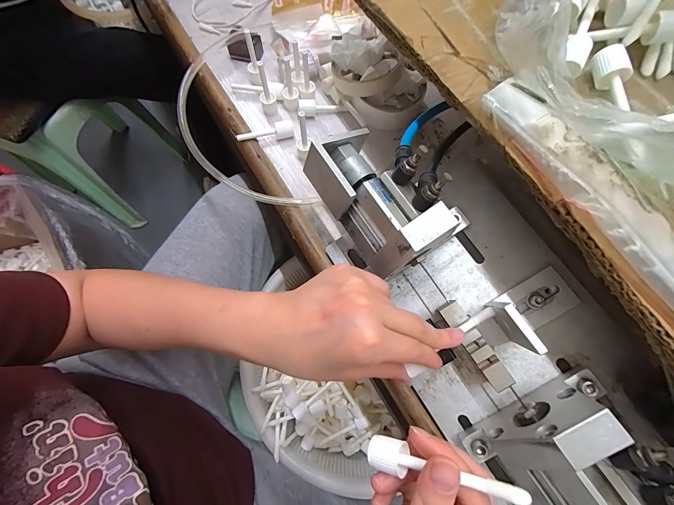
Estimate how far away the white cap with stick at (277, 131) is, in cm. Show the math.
Edge pixels: (235, 136), (293, 128)
Physical size ≈ 6.8 cm
Size in the image = √((293 − 235)² + (136 − 128)²) = 59 px
Focal length ≈ 300 px
Depth = focal length × physical size / size in the image = 300 × 6.8 / 59 = 34.6 cm
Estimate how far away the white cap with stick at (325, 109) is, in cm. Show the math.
Edge pixels: (298, 108), (347, 109)
Physical size ≈ 5.9 cm
Size in the image = √((347 − 298)² + (109 − 108)²) = 49 px
Depth = focal length × physical size / size in the image = 300 × 5.9 / 49 = 36.1 cm
